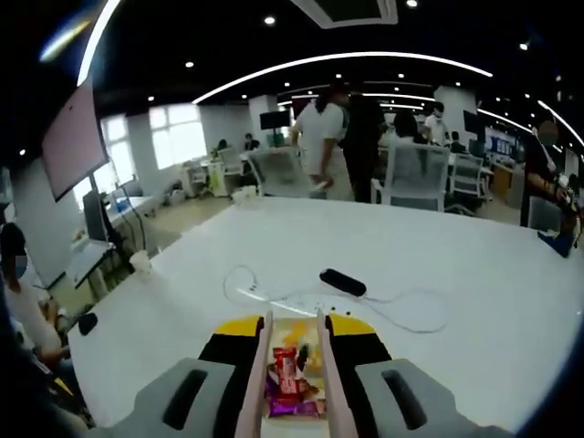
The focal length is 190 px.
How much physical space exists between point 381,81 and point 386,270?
5794 mm

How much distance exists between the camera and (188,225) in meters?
2.85

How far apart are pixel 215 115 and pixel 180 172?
2.20 meters

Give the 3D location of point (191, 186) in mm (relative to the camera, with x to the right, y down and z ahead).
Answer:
(-2520, -957, 4141)

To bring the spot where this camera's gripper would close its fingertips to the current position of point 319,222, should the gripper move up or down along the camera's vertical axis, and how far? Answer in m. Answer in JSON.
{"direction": "up", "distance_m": 0.070}

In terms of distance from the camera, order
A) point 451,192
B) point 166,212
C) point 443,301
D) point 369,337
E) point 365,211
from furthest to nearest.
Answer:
point 166,212, point 451,192, point 365,211, point 443,301, point 369,337

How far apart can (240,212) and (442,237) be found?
0.87 m

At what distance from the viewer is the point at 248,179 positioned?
4.07 m

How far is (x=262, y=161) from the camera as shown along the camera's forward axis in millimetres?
1359

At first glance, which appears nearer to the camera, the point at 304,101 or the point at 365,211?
the point at 365,211

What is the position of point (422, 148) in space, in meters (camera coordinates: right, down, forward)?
(0.874, -0.538, 1.050)

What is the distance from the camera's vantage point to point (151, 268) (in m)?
0.51

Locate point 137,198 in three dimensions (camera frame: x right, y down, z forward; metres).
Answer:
(-2.141, -0.375, 1.962)

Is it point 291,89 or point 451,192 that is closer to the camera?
point 451,192

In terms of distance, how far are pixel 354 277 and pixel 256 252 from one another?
12.09 inches

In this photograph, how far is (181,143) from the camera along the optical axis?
4.18 metres

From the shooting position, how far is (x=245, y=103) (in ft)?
18.34

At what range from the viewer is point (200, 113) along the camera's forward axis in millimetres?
4416

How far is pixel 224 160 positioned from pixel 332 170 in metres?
2.70

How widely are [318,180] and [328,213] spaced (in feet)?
2.58

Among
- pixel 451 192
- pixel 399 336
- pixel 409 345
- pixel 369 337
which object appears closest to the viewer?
pixel 369 337

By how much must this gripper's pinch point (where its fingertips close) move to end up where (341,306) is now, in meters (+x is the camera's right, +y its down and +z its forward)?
(0.087, 0.114, 0.250)

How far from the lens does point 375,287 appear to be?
1.335 ft

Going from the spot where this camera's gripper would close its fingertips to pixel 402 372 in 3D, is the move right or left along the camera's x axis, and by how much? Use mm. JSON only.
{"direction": "right", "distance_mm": 25}

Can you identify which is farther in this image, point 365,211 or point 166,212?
point 166,212

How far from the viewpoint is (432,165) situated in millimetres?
1092

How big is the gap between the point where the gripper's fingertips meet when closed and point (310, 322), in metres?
0.23
